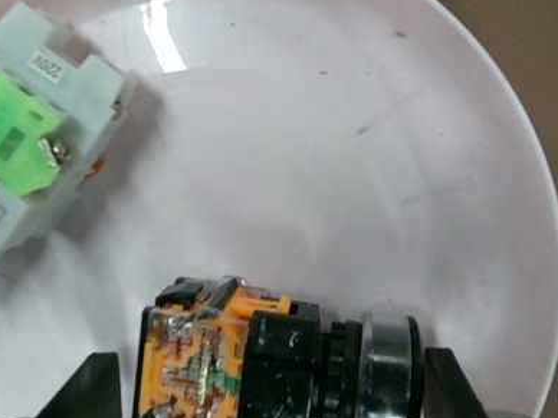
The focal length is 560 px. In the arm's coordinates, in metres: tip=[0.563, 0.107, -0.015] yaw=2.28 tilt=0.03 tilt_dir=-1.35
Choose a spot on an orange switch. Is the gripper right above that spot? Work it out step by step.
Orange switch: at (278, 375)
Where the gripper would land: (274, 366)
Offset right in the picture ≈ 0.005 m
Offset up in the picture ≈ 0.015 m
Picture right, in the arm's axes = (cos(yaw), sin(yaw)) = (cos(2.28), sin(2.28)) = (-0.651, 0.759)
Picture up, in the arm's axes = (-sin(yaw), cos(yaw)) = (-0.759, -0.651)
Move = offset right × picture right + offset up × picture up = 0.005 × (-0.651, 0.759) + 0.015 × (-0.759, -0.651) = (-0.015, -0.006) m
New position = tip + move = (0.563, 0.107) + (-0.015, -0.006) = (0.548, 0.101) m
Distance to move = √((-0.015)² + (-0.006)²) = 0.016 m
Lined up (within 0.02 m)? 0.016 < 0.02, so yes
